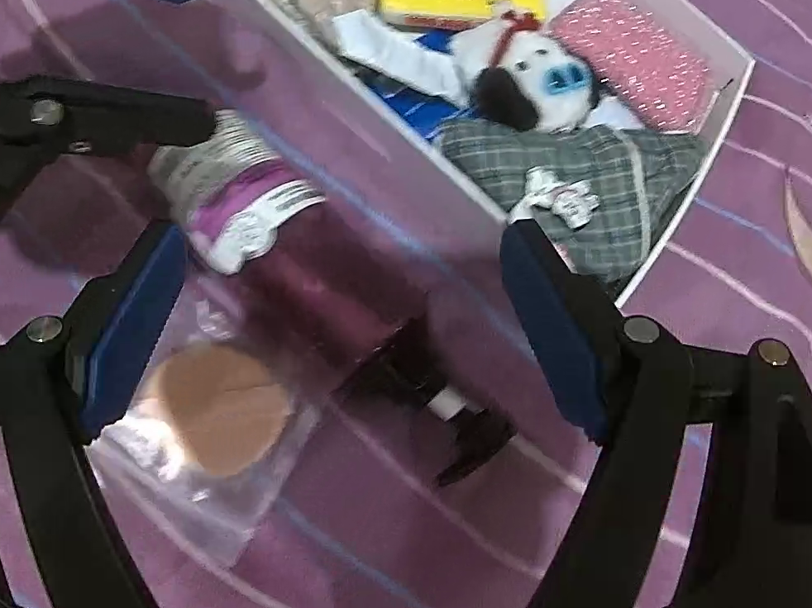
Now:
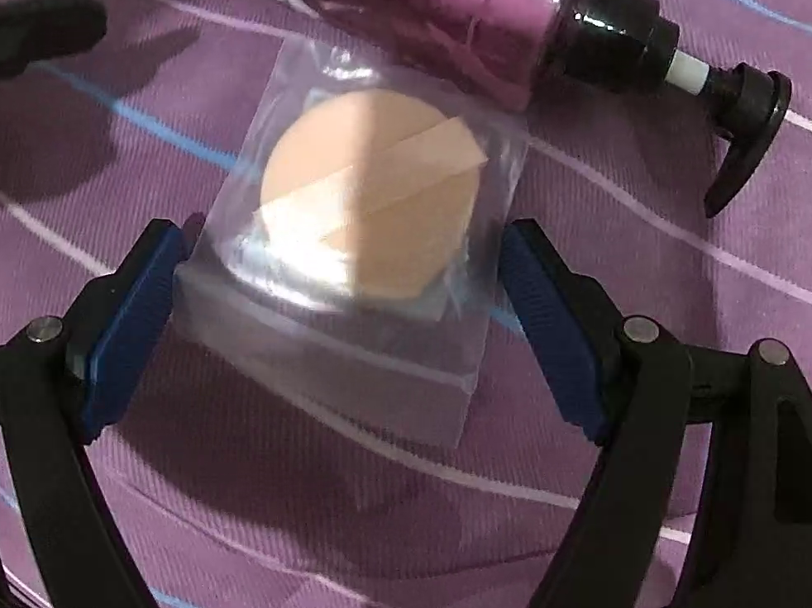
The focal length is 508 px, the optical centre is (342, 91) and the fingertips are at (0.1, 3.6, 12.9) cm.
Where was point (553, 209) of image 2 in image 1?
[337, 451]
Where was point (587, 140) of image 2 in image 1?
[373, 419]
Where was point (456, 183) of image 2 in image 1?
[268, 422]
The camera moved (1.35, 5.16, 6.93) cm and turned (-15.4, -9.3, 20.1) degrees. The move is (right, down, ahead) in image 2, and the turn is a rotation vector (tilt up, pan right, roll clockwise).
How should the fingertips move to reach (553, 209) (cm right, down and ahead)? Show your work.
In image 1: (337, 451)
Lens distortion: too large to triangulate
Depth by eye ~ 11.3 cm
Right of the camera ~ 5.1 cm
Down from the camera ~ 2.9 cm
Offset = (right, down, depth) - fingertips = (5.1, 2.9, 11.3) - (0.1, 3.6, 12.9) = (5.0, -0.7, -1.6) cm
Between the fingers? maybe
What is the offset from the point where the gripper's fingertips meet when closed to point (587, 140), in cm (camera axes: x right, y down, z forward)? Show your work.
In image 1: (373, 419)
Lens distortion: too large to triangulate
Depth by eye ~ 11.6 cm
Right of the camera ~ 6.1 cm
Down from the camera ~ 1.2 cm
Offset = (right, down, depth) - fingertips = (6.1, 1.2, 11.6) - (0.1, 3.6, 12.9) = (6.0, -2.4, -1.3) cm
Between the fingers? no
